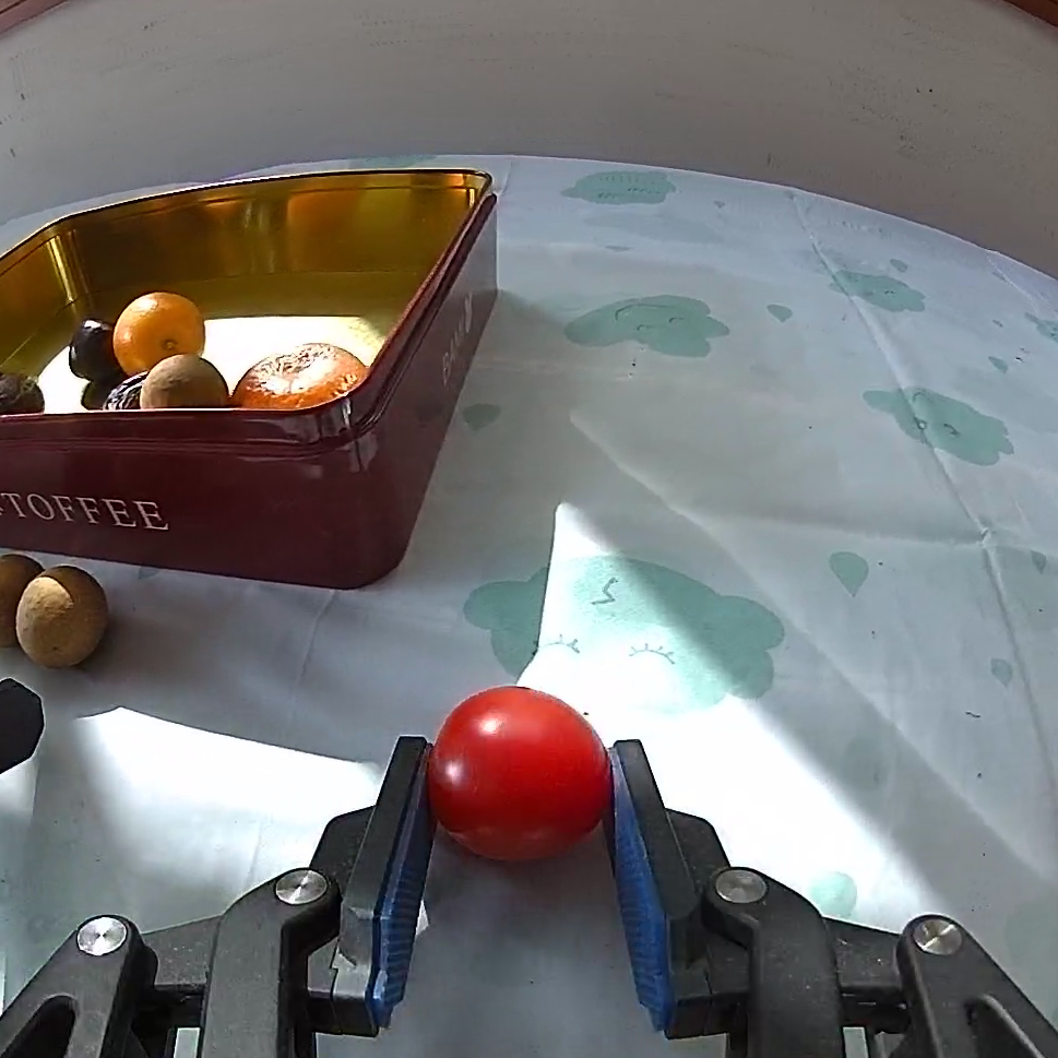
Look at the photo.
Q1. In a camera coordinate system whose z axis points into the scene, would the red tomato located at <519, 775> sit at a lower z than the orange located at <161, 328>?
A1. yes

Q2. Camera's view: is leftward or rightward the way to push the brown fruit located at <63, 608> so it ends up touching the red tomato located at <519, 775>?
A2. rightward

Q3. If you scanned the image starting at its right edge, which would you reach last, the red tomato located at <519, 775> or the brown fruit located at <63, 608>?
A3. the brown fruit

